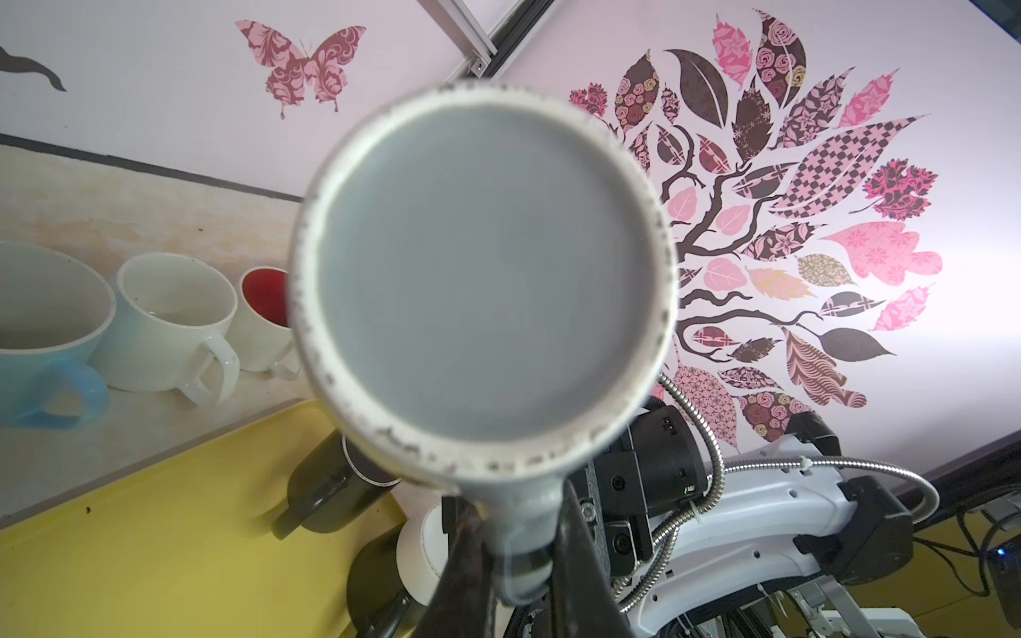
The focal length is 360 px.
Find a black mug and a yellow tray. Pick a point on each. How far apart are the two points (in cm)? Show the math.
Black mug: at (338, 481), depth ≈ 31.5 cm
Yellow tray: at (157, 556), depth ≈ 26.5 cm
Difference in the image plane ≈ 11.3 cm
Depth difference = 31.5 - 26.5 = 5.0 cm
Distance = sqrt(difference in the image plane^2 + depth difference^2) = sqrt(11.3^2 + 5.0^2) = 12.4 cm
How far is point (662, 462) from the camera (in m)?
0.235
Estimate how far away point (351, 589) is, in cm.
34.0
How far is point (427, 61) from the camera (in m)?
0.714
